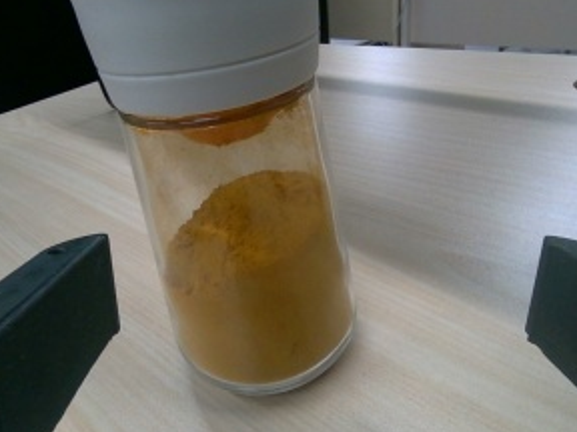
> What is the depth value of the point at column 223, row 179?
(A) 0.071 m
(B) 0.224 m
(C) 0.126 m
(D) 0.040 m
C
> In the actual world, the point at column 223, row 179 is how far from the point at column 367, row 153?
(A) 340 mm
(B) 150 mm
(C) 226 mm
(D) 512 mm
C
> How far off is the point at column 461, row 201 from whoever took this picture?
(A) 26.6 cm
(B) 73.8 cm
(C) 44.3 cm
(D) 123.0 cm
A
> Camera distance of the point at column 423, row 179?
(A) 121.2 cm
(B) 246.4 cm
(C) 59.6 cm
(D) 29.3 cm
D
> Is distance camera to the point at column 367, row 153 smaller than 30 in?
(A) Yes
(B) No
A
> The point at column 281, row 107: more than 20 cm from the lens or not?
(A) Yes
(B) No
B
